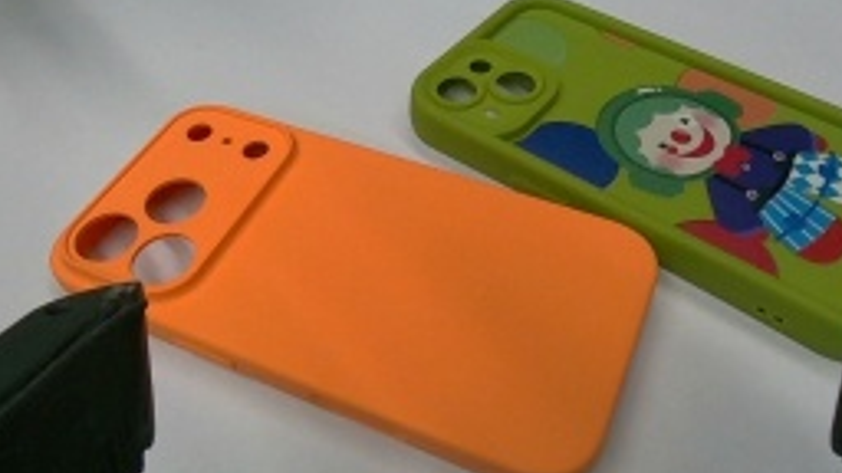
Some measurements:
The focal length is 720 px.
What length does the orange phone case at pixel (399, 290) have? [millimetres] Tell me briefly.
149 mm, roughly.
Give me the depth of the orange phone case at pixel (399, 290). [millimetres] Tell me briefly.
Depth: 180 mm.
